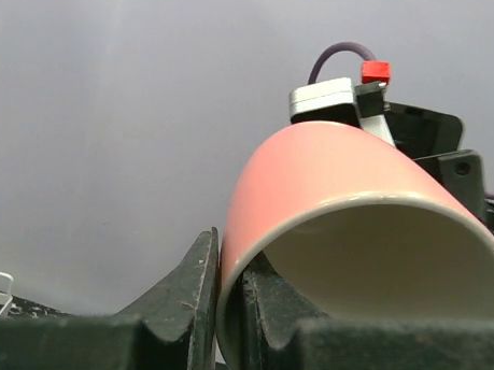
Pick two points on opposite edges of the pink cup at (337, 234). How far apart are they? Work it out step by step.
Actual size ~ 6.4 cm
Edge pixels: (222, 260), (464, 207)
Size in the image = sqrt((464 - 222)**2 + (260 - 207)**2) = 248 px
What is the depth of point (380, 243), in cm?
16.6
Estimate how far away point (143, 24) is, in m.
0.604
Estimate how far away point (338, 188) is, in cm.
10.6
